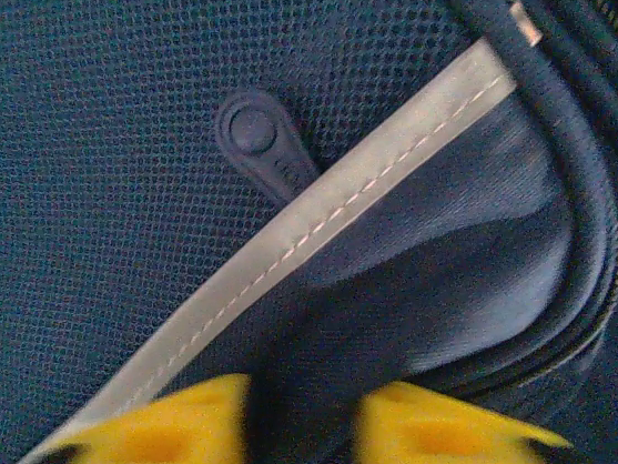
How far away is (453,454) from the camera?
0.071 meters

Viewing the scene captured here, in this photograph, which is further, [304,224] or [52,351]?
[52,351]

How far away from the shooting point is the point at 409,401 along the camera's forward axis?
0.077 meters

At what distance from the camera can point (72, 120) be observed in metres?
0.099

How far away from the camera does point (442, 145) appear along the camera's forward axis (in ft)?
0.255

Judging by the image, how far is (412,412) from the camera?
7.3 centimetres

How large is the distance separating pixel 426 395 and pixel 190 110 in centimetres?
7.2

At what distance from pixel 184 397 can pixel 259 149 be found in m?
0.048

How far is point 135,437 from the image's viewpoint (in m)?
0.069

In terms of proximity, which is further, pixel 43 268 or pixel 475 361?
pixel 43 268

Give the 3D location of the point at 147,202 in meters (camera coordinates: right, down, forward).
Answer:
(-0.036, -0.006, 0.095)

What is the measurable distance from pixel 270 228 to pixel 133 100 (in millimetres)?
42

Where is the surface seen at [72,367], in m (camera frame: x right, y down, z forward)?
(-0.057, 0.033, 0.103)

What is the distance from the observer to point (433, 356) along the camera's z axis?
81 mm

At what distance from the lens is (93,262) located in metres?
0.100

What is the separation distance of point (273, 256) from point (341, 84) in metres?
0.035

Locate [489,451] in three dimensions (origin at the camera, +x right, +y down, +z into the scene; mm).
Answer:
(26, 31, 63)

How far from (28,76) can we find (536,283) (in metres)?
0.118

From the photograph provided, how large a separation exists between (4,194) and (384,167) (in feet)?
0.305

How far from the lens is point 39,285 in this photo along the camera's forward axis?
105 mm
